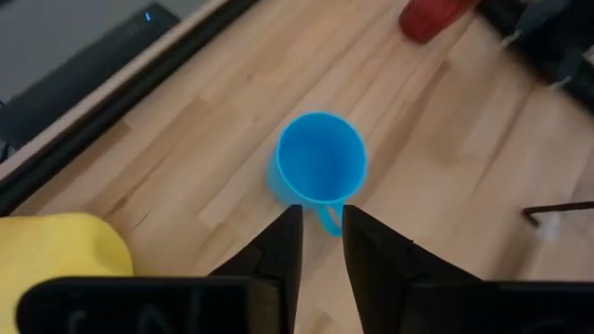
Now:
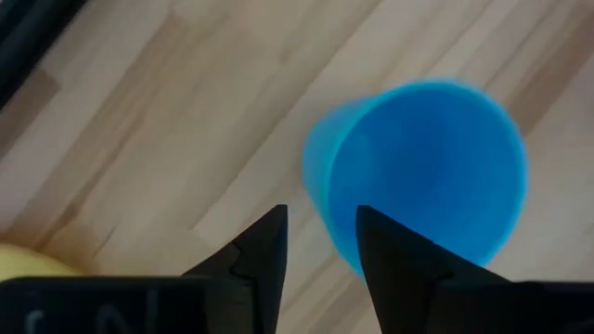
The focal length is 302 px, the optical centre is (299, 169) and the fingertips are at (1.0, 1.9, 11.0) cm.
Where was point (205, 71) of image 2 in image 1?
[212, 125]
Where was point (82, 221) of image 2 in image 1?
[128, 207]
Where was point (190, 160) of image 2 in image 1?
[199, 173]
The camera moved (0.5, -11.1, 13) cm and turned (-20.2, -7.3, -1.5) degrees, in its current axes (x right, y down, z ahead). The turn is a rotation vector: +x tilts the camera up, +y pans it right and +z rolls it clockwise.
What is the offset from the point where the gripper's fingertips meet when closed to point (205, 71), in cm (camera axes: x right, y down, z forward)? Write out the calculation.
Same point in image 1: (212, 125)
Lens distortion: small
Corrected for the turn = (212, 125) rotated by (20.2, 7.3, 1.5) degrees = (247, 6)
Parallax in y = 6 - 71 = -65 px
Pixels from centre = 6 - 169 = -163 px
Depth = (focal length * move down - pixels from centre * move ahead) / parallax = (302 * (-11.1) - (-163) * 13) / (-65) = (-3352.2 - (-2119)) / (-65) = -1233.2 / (-65) = 19.0 cm
Right of the camera = (x - centre x) * depth / focal length = (205 - 299) * 19.0 / 302 = -5.9 cm
Down from the camera = (y - centre y) * depth / focal length = (71 - 169) * 19.0 / 302 = -6.2 cm
Offset = (right, down, depth) - fingertips = (-5.9, -6.2, 19.0) - (1.0, 1.9, 11.0) = (-6.9, -8.1, 8.0) cm
Between the fingers? no
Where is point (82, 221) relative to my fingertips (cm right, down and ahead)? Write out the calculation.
Same point in image 1: (128, 207)
Lens distortion: small
Corrected for the turn = (128, 207) rotated by (20.2, 7.3, 1.5) degrees = (174, 96)
Parallax in y = 96 - 221 = -125 px
Pixels from centre = 96 - 169 = -73 px
Depth = (focal length * move down - pixels from centre * move ahead) / parallax = (302 * (-11.1) - (-73) * 13) / (-125) = (-3352.2 - (-949)) / (-125) = -2403.2 / (-125) = 19.2 cm
Right of the camera ≈ -14.0 cm
Down from the camera ≈ 3.3 cm
Offset = (right, down, depth) - fingertips = (-14.0, 3.3, 19.2) - (1.0, 1.9, 11.0) = (-15.0, 1.4, 8.2) cm
Between the fingers? no
